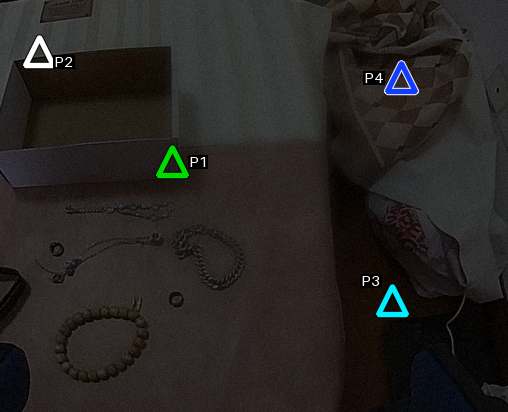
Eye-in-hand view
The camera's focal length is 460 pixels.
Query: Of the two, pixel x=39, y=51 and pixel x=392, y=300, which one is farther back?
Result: pixel x=392, y=300
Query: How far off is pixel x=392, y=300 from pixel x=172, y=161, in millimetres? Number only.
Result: 610
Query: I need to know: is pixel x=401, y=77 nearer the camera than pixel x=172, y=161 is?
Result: No
